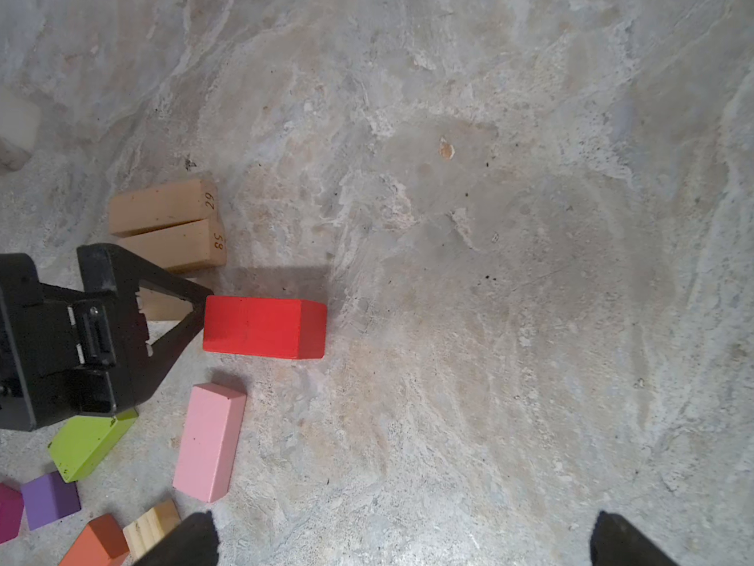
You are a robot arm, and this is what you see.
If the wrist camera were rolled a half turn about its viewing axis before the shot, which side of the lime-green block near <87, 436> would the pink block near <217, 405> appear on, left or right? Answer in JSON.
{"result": "left"}
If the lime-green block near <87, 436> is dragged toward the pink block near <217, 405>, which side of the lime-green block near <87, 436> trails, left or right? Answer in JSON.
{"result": "left"}
